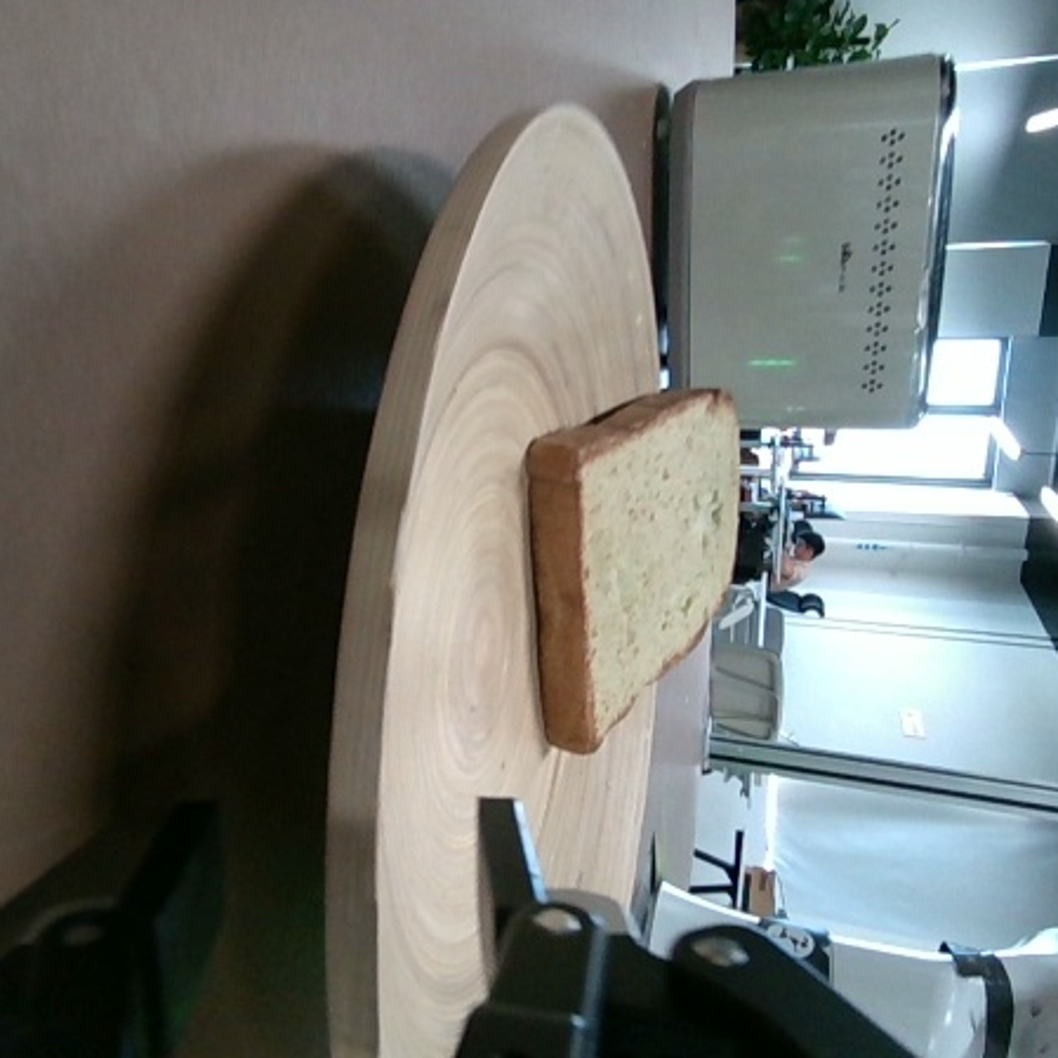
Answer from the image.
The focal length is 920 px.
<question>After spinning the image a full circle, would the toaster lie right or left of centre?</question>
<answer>Right</answer>
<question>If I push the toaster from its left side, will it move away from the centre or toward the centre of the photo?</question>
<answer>Away from the centre</answer>
